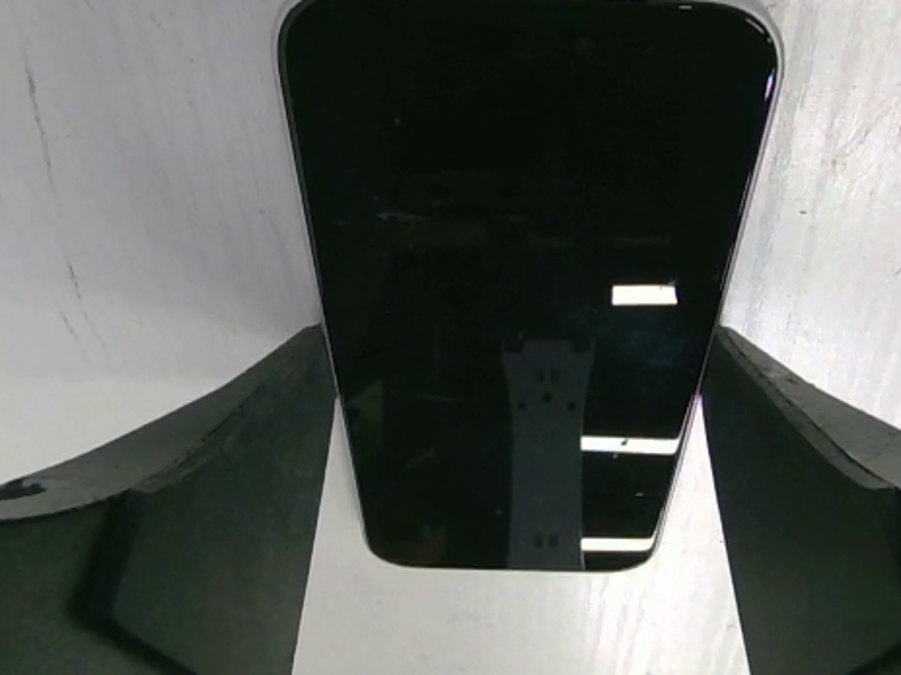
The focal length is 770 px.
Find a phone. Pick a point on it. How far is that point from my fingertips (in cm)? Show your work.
Where the fingertips would meet: at (523, 343), depth ≈ 14.9 cm
Phone: at (528, 224), depth ≈ 12.3 cm
Ahead = object depth - fingertip depth = 12.3 - 14.9 = -2.6 cm
Right of the fingertips ≈ 0.1 cm
Down from the fingertips ≈ -2.2 cm
Straight-line distance = √(ahead² + right² + down²) = √((-2.6)² + 0.1² + (-2.2)²) = 3.4 cm
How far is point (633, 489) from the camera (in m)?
0.167
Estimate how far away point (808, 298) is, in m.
0.144
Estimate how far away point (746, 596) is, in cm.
12.0
